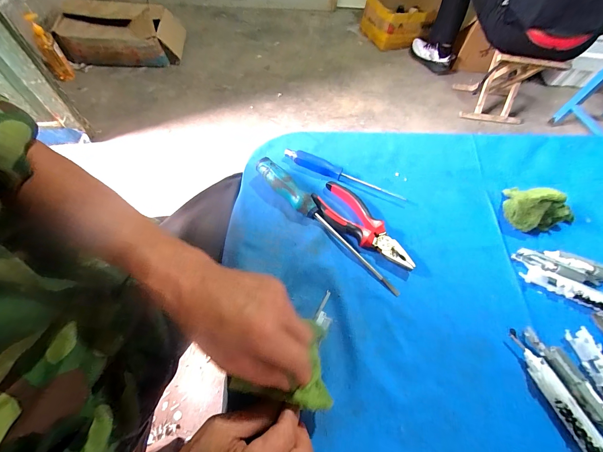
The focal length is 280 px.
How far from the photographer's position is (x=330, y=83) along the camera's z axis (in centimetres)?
153.9

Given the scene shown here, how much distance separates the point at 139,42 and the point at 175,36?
0.178m

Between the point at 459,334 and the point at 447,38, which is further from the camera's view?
the point at 447,38

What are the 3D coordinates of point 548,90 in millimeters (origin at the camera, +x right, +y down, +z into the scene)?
(1460, -801, 1657)

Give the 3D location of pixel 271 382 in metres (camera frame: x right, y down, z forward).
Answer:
(-0.027, 0.137, 0.246)

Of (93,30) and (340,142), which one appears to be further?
(93,30)

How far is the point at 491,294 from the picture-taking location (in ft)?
1.154

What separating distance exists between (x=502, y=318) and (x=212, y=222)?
1.293ft

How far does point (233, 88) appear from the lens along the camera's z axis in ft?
4.928

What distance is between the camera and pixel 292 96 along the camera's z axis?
1447 mm

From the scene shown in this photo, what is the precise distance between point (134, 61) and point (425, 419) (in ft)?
6.027

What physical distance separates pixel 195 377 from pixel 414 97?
1628 mm

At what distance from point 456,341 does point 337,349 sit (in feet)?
0.461

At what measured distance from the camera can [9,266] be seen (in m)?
0.202

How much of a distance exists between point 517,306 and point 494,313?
0.110 ft

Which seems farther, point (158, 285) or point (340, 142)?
point (340, 142)

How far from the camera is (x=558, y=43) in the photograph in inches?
46.22

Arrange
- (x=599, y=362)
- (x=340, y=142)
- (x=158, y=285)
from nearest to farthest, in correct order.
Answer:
(x=158, y=285)
(x=599, y=362)
(x=340, y=142)

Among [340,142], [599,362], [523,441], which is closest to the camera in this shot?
[523,441]

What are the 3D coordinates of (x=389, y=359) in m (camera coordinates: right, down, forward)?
(0.097, 0.146, 0.307)

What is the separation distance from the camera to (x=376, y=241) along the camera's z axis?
361 millimetres

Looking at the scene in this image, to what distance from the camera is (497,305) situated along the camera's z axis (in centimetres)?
34.5

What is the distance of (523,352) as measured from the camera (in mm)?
315
